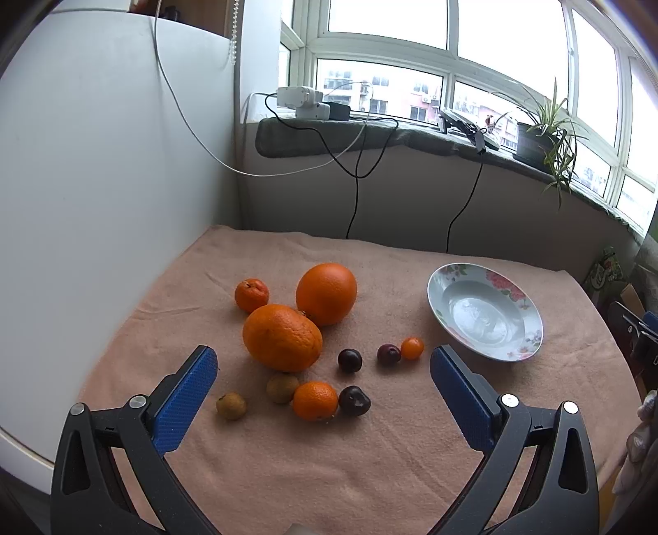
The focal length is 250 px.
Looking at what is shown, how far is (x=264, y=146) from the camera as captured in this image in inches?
19.00

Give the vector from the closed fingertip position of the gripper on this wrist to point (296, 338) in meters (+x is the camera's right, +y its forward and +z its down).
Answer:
(-0.022, 0.069, 0.018)

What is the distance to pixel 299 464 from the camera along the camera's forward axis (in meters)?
0.158

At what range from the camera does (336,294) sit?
260 millimetres

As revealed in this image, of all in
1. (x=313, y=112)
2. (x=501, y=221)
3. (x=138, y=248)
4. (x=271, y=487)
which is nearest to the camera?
(x=271, y=487)

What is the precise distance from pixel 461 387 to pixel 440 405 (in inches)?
6.45

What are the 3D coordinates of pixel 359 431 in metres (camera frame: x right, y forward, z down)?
(0.030, 0.183, 0.135)

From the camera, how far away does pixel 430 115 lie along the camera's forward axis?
104.8 centimetres

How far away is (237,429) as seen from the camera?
0.177m

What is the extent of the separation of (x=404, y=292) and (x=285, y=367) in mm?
200

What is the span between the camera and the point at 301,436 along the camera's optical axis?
0.179 meters

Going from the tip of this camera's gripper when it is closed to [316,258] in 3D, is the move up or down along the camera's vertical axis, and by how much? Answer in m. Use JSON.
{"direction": "up", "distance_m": 0.057}

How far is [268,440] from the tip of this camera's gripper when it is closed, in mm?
121

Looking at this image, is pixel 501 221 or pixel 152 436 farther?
pixel 501 221

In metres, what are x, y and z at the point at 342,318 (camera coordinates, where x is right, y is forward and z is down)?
(0.022, 0.296, 0.053)

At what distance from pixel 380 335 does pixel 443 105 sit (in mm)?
1271

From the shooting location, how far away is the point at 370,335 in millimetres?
276

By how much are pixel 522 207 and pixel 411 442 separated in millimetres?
606

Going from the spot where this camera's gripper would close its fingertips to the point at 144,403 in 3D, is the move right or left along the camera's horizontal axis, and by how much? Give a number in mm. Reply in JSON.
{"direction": "left", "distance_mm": 60}

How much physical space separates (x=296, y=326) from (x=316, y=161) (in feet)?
1.321

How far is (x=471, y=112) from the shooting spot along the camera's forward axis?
0.959 meters

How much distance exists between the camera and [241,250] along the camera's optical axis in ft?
1.301

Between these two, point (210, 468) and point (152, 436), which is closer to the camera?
point (152, 436)

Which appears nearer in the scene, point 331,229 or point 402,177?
point 402,177

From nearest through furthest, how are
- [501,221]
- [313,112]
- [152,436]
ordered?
[152,436] → [313,112] → [501,221]

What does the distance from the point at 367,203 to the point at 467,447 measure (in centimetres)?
48.3

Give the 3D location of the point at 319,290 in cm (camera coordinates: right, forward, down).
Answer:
(-0.5, 25.9, 1.8)
